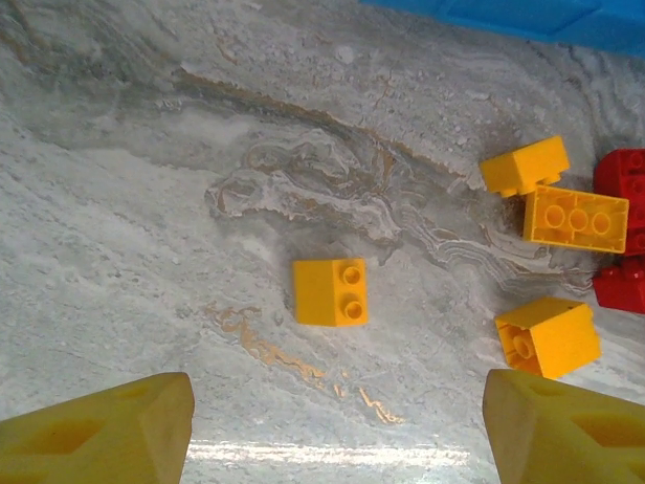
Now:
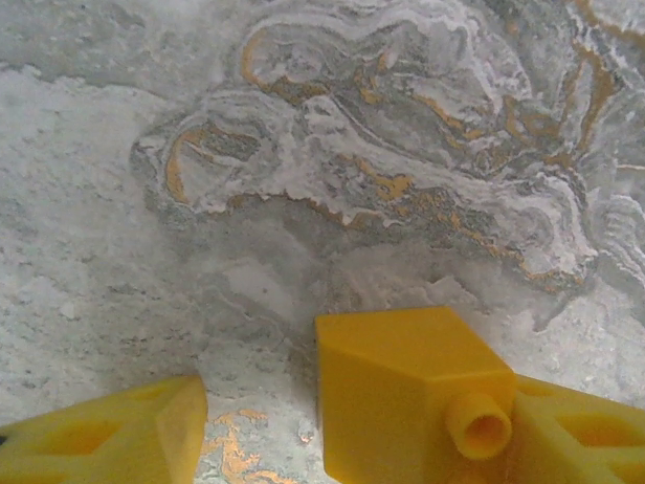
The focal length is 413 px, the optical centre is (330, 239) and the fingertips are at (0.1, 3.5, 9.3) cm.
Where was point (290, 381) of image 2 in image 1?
[271, 292]
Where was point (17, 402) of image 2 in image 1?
[150, 304]
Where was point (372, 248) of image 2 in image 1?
[302, 229]
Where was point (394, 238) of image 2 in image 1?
[311, 225]
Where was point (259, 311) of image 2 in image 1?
[256, 259]
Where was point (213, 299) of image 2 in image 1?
[236, 253]
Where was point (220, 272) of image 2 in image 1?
[239, 242]
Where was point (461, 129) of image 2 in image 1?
[333, 180]
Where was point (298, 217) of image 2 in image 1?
[271, 217]
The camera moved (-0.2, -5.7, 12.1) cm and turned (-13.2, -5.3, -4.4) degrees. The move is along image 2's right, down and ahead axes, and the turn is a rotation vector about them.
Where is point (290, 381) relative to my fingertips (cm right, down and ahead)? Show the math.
Match in image 1: (271, 292)
Lens distortion: small
Without the rotation = (271, 292) rotated by (13.2, 5.3, 4.4) degrees = (310, 193)
Parallax in y = 193 - 381 = -188 px
Pixels from centre = 193 - 239 = -46 px
Depth = (focal length * move down - pixels from centre * move ahead) / parallax = (413 * (-5.7) - (-46) * 12.1) / (-188) = (-2354.1 - (-556.6)) / (-188) = -1797.5 / (-188) = 9.6 cm
Right of the camera = (x - centre x) * depth / focal length = (290 - 330) * 9.6 / 413 = -0.9 cm
Down from the camera = (y - centre y) * depth / focal length = (381 - 239) * 9.6 / 413 = 3.3 cm
From the fingertips = (right, down, depth) - fingertips = (-0.9, 3.3, 9.6) - (0.1, 3.5, 9.3) = (-1.0, -0.2, 0.3) cm
If I closed now, would that point be between the fingertips? yes
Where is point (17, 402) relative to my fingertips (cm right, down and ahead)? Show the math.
Match in image 1: (150, 304)
Lens distortion: small
Without the rotation = (150, 304) rotated by (13.2, 5.3, 4.4) degrees = (194, 196)
Parallax in y = 196 - 402 = -206 px
Pixels from centre = 196 - 239 = -43 px
Depth = (focal length * move down - pixels from centre * move ahead) / parallax = (413 * (-5.7) - (-43) * 12.1) / (-206) = (-2354.1 - (-520.3)) / (-206) = -1833.8 / (-206) = 8.9 cm
Right of the camera: about -6.9 cm
Down from the camera: about 3.6 cm
From the fingertips = (right, down, depth) - fingertips = (-6.9, 3.6, 8.9) - (0.1, 3.5, 9.3) = (-7.0, 0.1, -0.4) cm
If I closed now, would that point be between the fingertips? no
